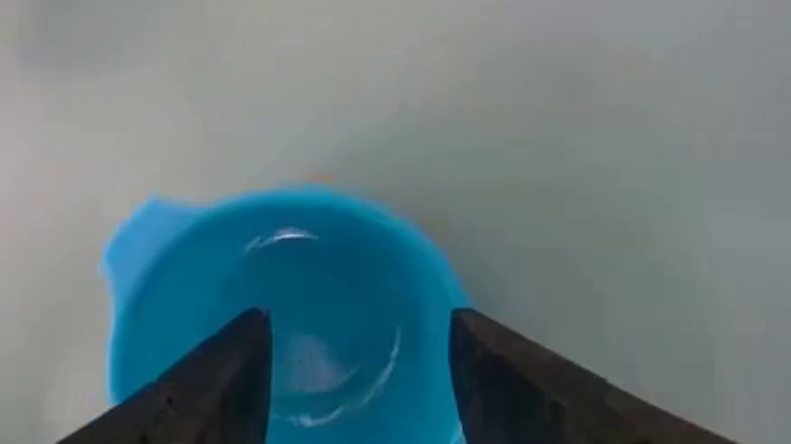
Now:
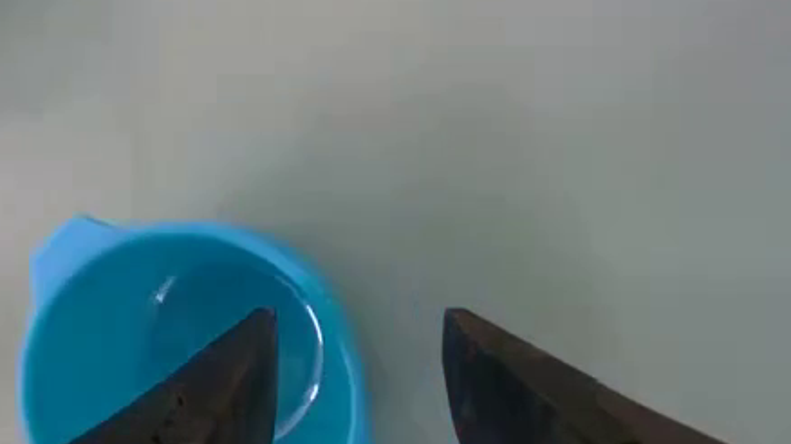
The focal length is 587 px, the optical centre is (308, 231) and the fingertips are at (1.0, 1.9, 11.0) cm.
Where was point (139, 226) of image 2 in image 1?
[220, 200]
